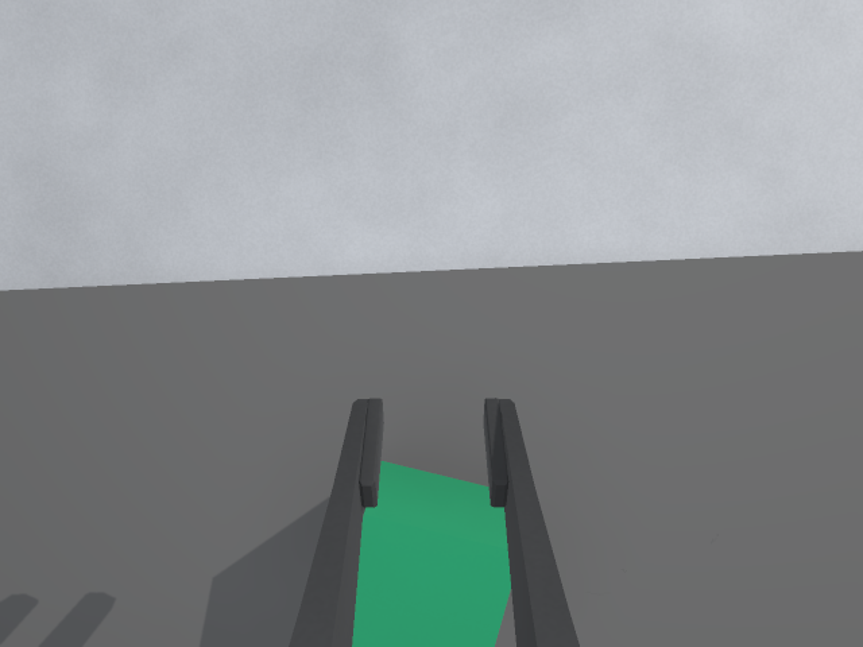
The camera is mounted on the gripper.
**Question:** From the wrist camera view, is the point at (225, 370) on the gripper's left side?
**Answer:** Yes

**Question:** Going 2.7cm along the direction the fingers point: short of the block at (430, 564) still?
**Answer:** No

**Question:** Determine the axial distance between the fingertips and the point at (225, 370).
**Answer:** Approx. 5.9cm.

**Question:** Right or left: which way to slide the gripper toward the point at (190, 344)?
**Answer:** I'd say left.

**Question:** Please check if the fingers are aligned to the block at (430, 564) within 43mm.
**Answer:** No

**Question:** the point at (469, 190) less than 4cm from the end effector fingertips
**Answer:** No

